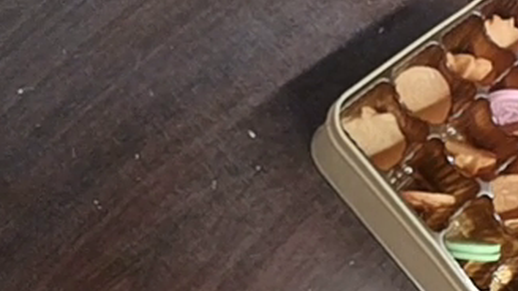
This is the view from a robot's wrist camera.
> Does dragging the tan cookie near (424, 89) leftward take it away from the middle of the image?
no
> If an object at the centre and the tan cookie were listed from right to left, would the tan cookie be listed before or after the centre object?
before
